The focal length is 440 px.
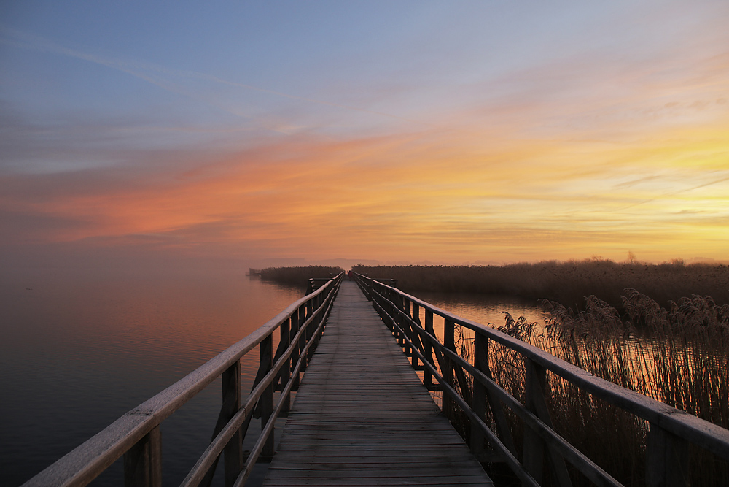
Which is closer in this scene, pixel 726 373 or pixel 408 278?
pixel 726 373

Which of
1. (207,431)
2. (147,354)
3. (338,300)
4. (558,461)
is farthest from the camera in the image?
(338,300)

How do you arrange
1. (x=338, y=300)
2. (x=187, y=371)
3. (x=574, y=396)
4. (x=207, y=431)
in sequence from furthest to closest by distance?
(x=338, y=300) > (x=187, y=371) > (x=207, y=431) > (x=574, y=396)

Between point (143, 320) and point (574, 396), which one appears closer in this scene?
point (574, 396)

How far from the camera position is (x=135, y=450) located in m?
1.56

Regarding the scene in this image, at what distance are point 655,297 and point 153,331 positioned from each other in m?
24.2

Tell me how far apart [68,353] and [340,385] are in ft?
57.2

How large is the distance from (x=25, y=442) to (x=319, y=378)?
7.39 m

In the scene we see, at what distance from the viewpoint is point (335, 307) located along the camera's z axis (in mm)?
17781

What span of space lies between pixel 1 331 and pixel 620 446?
3132 centimetres

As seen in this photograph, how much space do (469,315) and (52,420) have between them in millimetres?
15795

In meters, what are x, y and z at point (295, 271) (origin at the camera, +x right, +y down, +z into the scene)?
(-10.64, 4.39, 68.56)

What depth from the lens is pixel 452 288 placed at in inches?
1326

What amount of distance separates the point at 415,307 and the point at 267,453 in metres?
3.89

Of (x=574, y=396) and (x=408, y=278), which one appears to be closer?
(x=574, y=396)

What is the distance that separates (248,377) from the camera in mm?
12867

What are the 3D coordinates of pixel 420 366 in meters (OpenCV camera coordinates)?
(0.97, 2.10, 7.61)

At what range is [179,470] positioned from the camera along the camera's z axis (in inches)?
304

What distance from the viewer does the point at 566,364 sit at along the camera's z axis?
8.30 feet

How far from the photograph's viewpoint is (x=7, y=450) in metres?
9.12

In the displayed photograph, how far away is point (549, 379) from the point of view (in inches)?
265

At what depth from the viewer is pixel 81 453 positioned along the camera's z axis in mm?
1227

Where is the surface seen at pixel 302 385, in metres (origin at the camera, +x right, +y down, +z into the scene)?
(-0.89, 2.02, 6.32)
